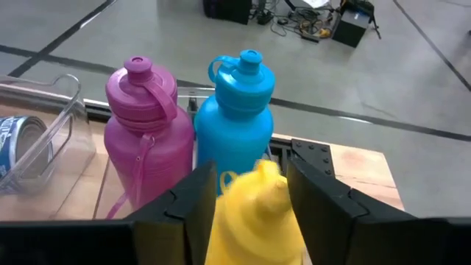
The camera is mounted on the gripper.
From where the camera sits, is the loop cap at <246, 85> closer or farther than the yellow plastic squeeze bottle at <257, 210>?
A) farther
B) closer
A
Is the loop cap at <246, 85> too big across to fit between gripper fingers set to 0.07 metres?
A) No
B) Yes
A
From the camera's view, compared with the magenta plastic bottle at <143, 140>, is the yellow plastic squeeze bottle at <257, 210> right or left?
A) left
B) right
B
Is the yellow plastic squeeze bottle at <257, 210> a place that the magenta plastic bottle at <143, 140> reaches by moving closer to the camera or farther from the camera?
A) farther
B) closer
B
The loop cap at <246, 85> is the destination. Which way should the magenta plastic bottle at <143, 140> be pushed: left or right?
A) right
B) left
A
